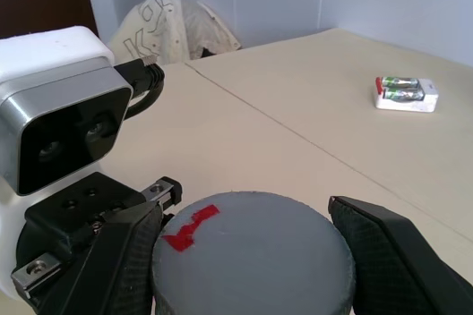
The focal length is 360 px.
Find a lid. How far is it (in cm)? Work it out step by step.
Location: (251, 265)
Endpoints: (153, 280), (353, 280)
Span in the image = 353 - 153 = 200 px
Real span ≈ 4.4 cm
Distance = focal length × real span / span in the image = 360 × 4.4 / 200 = 7.9 cm
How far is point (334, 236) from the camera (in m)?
0.087
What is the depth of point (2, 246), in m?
0.137
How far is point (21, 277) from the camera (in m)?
0.121
